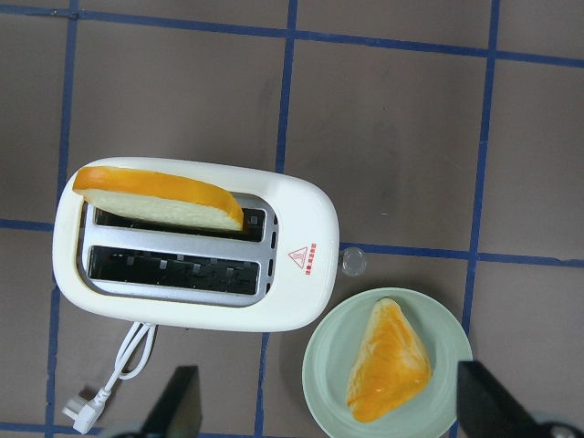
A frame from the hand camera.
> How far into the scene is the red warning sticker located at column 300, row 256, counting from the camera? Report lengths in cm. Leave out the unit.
33.3
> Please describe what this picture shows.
The picture shows, from above, a white toaster with a slice of bread in one of its slots, beside a pale green plate holding a piece of bread, on a brown surface with a grid of blue lines.
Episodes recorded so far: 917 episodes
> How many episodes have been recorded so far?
So far, 917 episodes have been recorded.
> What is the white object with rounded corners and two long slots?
It is a toaster.
